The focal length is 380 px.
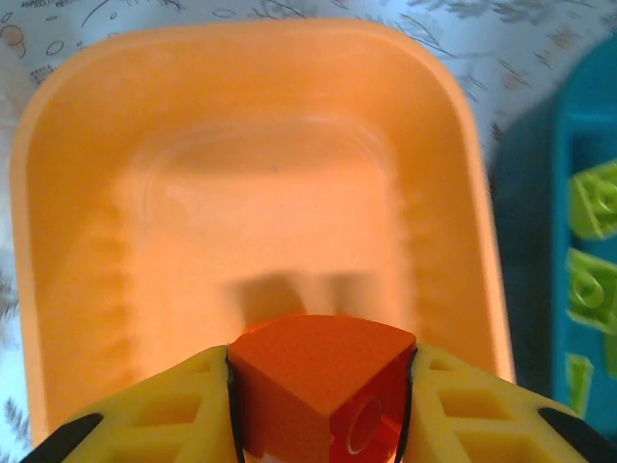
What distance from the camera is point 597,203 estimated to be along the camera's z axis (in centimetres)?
18.7

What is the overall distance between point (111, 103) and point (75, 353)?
9.5cm

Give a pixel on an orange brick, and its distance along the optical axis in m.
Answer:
(317, 370), 0.074 m

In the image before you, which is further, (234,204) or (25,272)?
(234,204)

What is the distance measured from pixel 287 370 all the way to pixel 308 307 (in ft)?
0.39

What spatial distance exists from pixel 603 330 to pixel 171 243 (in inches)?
8.66

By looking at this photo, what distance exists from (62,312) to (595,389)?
10.26 inches

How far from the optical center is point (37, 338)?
120mm

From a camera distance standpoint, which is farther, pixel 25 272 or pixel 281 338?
pixel 25 272

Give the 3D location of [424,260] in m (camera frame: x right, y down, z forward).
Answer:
(0.054, 0.014, 0.180)

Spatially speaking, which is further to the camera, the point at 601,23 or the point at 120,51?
the point at 601,23

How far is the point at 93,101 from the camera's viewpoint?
0.454 feet

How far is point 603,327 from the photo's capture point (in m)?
0.18

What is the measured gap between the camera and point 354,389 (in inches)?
2.69

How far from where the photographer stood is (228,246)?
189mm

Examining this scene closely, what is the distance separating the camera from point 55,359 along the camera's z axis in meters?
0.13

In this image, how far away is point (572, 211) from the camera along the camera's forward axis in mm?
193

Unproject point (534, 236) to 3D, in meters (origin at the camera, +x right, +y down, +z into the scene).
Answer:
(0.094, 0.002, 0.158)
